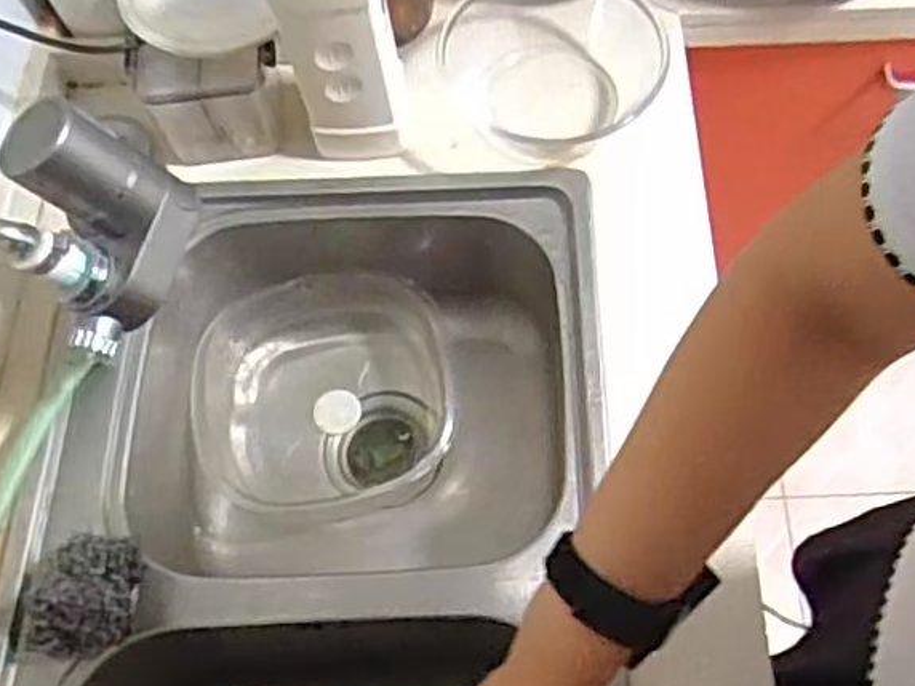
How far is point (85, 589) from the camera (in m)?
0.613
